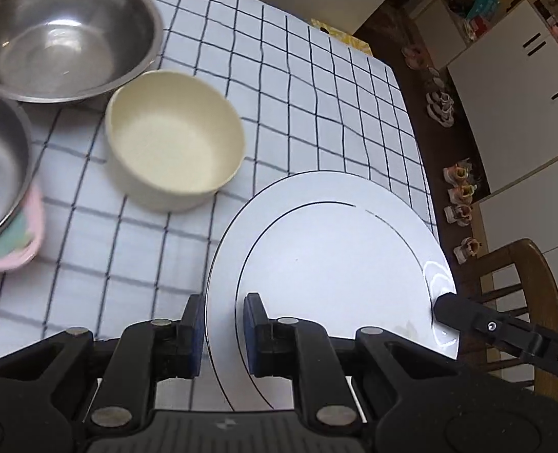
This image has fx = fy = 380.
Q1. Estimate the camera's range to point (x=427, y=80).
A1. roughly 227.3 centimeters

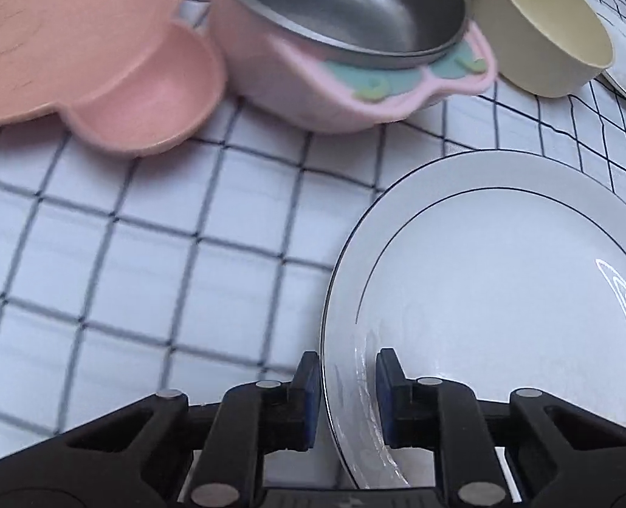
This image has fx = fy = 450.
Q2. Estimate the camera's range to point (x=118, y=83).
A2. roughly 18.6 centimeters

